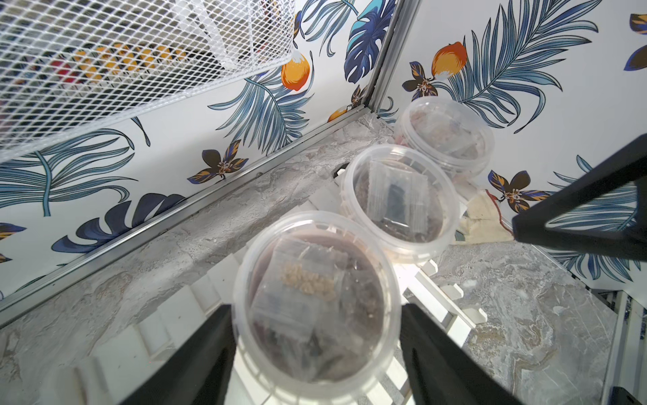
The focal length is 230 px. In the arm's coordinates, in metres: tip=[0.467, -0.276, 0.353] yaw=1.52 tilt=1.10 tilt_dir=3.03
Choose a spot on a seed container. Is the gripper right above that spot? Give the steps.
Seed container: pixel (308, 266)
Where the gripper would land: (319, 318)
Error right in the image ~ -0.006 m
Error up in the image ~ 0.020 m
Image right, in the arm's axes = (cos(yaw), sin(yaw)) = (cos(1.52), sin(1.52)) = (0.051, 0.999)
Image up, in the arm's axes = (-sin(yaw), cos(yaw)) = (-0.999, 0.051)
Move = error right * image right + error up * image up = -0.006 * (0.051, 0.999) + 0.020 * (-0.999, 0.051) = (-0.020, -0.005) m
New position = tip + move = (0.467, -0.276) + (-0.020, -0.005) = (0.447, -0.281) m
Distance to move = sqrt((-0.020)**2 + (-0.005)**2) = 0.021 m
Lined up (within 0.02 m)? 0.021 >= 0.02, so no
